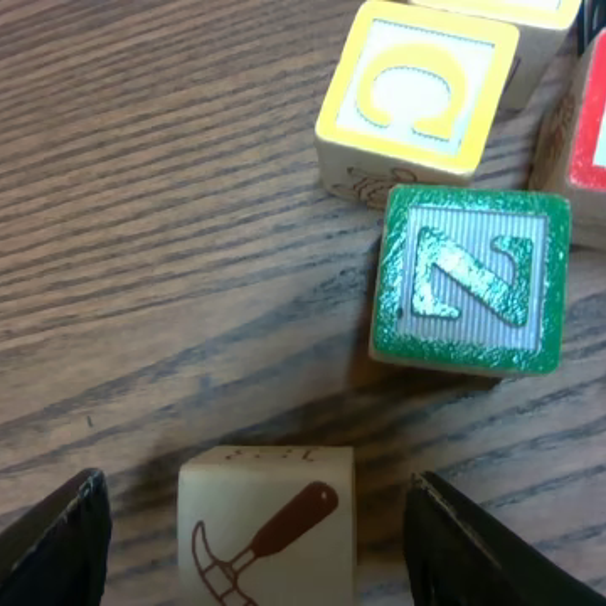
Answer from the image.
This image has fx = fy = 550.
dist the white-faced block @ (265, 495) to the yellow cube @ (406, 115), in millimetres?
Answer:
It comes to 71 mm.
Measured side to side, is the green-topped block @ (470, 292) larger than 50 mm?
Answer:
Nope.
How far is the yellow cube @ (406, 115) from where the picture was taken, in millimetres?
Answer:
It's 99 mm away.
